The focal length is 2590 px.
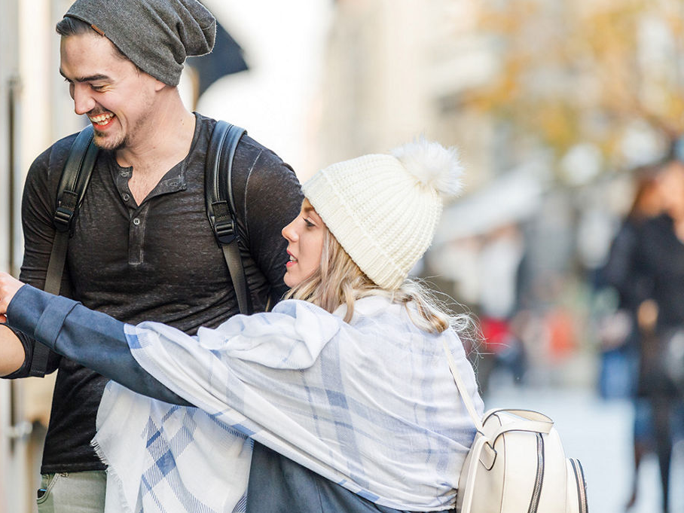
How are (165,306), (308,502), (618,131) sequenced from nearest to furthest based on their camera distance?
(308,502)
(165,306)
(618,131)

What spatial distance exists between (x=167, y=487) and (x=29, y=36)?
9.11 m

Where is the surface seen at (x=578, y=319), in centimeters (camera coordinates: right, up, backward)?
(398, -107, -4369)

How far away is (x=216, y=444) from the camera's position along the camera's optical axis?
518 cm

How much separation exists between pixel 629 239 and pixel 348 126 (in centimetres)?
5354

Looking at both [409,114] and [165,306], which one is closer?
[165,306]

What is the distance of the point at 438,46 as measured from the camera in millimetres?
53277

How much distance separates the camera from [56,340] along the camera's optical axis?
484 centimetres

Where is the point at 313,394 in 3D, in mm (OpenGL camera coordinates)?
(-54, -266, -4995)

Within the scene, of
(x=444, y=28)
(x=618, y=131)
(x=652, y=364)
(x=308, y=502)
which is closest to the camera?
(x=308, y=502)

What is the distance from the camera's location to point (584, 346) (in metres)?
43.0

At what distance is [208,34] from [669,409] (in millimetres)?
9870

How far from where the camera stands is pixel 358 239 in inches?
211

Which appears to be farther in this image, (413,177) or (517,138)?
(517,138)

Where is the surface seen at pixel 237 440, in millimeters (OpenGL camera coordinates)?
(-209, -368, -5185)

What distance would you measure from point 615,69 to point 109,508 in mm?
34147

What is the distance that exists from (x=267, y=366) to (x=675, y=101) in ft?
105

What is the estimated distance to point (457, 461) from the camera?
5.29 meters

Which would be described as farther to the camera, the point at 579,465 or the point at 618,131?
the point at 618,131

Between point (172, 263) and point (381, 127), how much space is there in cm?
5170

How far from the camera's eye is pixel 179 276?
19.3 ft

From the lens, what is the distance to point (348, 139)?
71.6 metres

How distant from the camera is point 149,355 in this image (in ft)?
15.9
